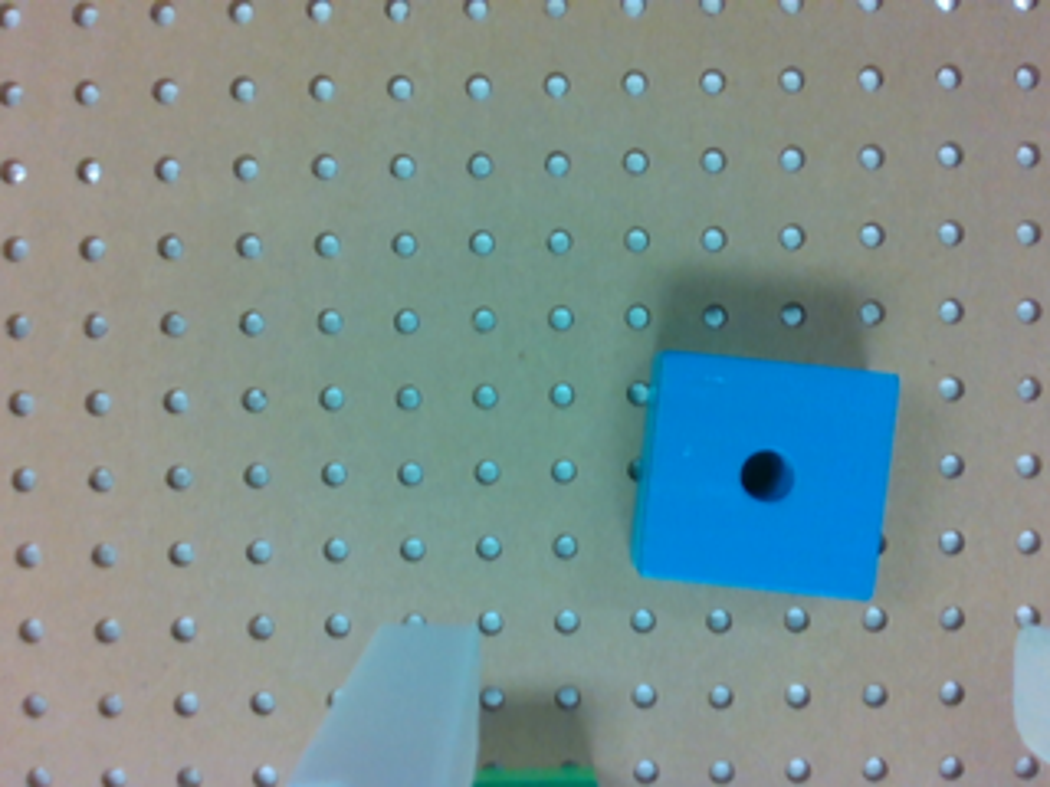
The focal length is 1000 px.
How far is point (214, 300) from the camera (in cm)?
32.3
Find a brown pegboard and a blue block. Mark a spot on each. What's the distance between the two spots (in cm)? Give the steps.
Brown pegboard: at (746, 742), depth ~ 32.8 cm
Blue block: at (766, 457), depth ~ 31.1 cm
Difference across the image ~ 9.3 cm
Depth difference = 32.8 - 31.1 = 1.7 cm
Straight-line distance = sqrt(difference across the image**2 + depth difference**2) = sqrt(9.3**2 + 1.7**2) = 9.5 cm
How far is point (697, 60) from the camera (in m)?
0.32
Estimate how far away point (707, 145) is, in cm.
32.0
